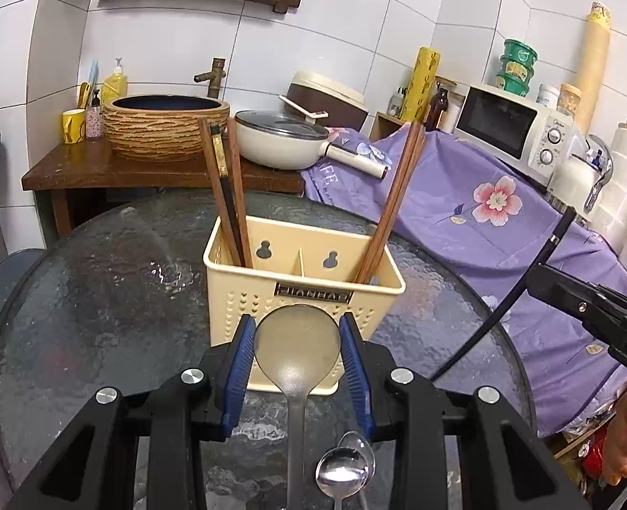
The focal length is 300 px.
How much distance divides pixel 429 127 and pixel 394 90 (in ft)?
1.110

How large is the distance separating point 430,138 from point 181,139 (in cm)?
84.3

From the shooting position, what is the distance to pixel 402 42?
3.417ft

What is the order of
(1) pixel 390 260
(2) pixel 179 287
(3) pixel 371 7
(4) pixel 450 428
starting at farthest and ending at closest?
1. (3) pixel 371 7
2. (2) pixel 179 287
3. (1) pixel 390 260
4. (4) pixel 450 428

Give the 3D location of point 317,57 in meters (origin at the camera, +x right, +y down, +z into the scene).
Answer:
(0.024, -0.787, 0.993)

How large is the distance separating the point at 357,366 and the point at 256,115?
0.844m

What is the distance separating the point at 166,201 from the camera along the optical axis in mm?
532

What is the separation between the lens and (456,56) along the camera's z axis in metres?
0.966

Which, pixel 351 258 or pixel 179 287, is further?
pixel 179 287

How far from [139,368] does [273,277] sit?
0.196 m

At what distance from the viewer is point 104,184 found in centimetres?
57.4

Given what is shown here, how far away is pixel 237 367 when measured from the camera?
93 mm

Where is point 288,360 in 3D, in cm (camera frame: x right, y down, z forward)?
(-1.1, 4.6, 12.3)

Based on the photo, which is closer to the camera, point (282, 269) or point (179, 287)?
point (282, 269)

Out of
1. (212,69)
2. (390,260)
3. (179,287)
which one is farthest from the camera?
(212,69)

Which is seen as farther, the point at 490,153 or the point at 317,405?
the point at 490,153

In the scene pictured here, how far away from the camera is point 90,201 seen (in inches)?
29.32

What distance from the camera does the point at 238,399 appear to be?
0.084 m

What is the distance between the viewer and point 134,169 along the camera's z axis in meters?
0.610

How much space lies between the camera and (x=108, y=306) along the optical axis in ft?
0.969

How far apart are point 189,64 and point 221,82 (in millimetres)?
147

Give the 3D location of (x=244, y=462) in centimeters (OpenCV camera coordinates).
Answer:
(-5.8, 18.4, 20.8)

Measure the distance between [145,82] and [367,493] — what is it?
122.3cm
